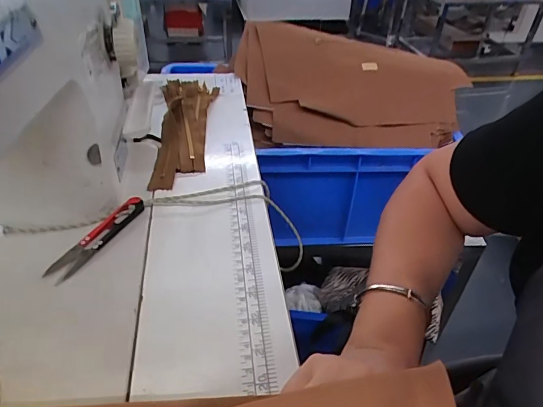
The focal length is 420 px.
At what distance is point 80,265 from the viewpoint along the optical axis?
0.344m

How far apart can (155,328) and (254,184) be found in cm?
18.8

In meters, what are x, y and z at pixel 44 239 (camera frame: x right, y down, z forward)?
(-0.200, 0.032, 0.371)

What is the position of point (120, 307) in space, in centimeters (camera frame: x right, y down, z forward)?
(-11.4, 7.9, 31.8)

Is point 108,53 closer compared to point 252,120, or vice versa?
point 108,53

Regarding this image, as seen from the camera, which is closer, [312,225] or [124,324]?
[124,324]

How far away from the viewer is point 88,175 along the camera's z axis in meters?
0.361

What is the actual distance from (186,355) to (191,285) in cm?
6.2

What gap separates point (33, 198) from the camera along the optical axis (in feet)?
1.146

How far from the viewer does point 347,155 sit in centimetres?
62.6

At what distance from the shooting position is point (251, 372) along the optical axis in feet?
0.919

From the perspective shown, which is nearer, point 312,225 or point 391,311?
point 391,311

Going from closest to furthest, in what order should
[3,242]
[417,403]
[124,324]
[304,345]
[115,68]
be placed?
[417,403] → [124,324] → [3,242] → [115,68] → [304,345]

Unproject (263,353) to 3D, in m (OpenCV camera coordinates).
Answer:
(-0.006, 0.106, 0.292)

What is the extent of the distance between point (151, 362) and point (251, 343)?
7.0cm

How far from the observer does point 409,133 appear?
692 millimetres

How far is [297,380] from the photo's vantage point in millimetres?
256

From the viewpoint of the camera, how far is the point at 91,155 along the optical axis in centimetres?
35.2

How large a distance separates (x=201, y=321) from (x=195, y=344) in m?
0.020

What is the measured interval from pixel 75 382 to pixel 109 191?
0.171m

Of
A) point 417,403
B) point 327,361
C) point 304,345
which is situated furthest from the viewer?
point 304,345

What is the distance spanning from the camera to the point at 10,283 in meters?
0.332

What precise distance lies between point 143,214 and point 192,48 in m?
1.984
